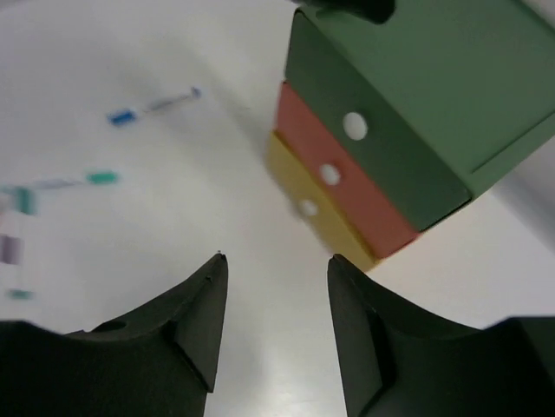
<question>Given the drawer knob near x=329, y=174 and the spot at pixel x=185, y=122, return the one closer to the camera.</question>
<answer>drawer knob near x=329, y=174</answer>
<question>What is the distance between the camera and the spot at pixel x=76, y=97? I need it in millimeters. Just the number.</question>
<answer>443</answer>
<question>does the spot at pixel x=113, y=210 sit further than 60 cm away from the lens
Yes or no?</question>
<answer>no</answer>
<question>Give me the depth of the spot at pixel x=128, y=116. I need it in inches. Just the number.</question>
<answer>17.4</answer>
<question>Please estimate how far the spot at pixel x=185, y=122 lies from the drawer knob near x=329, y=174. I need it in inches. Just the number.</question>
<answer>9.2</answer>
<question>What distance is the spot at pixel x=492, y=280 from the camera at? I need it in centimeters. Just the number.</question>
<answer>42.5</answer>
